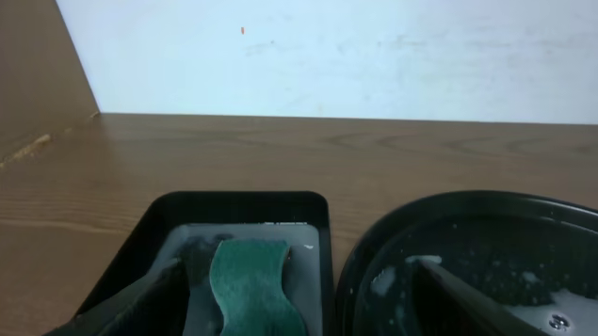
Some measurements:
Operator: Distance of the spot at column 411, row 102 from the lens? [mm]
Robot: ~567 millimeters
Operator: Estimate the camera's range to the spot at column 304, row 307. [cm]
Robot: ~26 centimeters
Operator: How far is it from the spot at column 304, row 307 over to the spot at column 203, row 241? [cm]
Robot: ~14 centimeters
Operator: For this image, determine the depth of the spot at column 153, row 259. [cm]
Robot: ~31 centimeters
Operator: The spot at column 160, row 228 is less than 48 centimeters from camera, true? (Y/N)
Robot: Y
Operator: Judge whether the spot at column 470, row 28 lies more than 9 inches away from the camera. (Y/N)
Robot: Y
